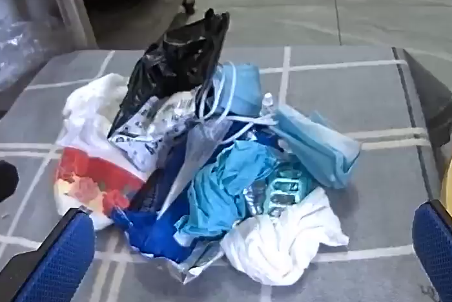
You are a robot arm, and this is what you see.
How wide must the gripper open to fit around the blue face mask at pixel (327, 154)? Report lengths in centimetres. 3.6 centimeters
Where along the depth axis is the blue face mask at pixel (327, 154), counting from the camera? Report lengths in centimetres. 30.2 centimeters
